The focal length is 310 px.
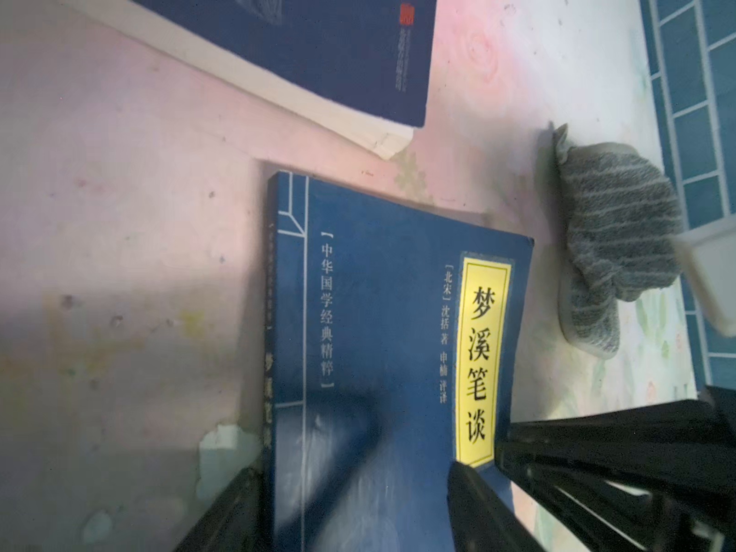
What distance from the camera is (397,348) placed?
112 mm

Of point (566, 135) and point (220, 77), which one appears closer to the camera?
point (220, 77)

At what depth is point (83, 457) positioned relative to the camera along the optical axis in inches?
2.72

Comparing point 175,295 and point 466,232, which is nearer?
point 175,295

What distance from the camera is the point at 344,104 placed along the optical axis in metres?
0.11

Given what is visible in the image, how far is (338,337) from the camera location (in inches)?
3.88

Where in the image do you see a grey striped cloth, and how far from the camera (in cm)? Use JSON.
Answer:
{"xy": [613, 240], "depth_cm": 21.4}

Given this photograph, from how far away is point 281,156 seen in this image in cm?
10.8

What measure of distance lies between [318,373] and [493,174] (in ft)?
0.51

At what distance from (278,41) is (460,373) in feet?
0.43

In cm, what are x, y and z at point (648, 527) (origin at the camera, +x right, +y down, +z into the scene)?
(10.3, 8.6, 11.2)

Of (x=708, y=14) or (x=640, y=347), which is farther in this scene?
(x=708, y=14)

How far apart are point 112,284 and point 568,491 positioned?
18.5 cm

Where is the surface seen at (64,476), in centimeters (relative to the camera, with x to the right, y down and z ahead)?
(-7.1, 4.4, 6.6)

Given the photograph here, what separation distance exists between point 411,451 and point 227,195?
105mm

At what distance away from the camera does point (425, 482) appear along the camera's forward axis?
11.7 cm

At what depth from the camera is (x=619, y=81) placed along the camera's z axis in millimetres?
364

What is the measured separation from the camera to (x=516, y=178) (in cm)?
20.6
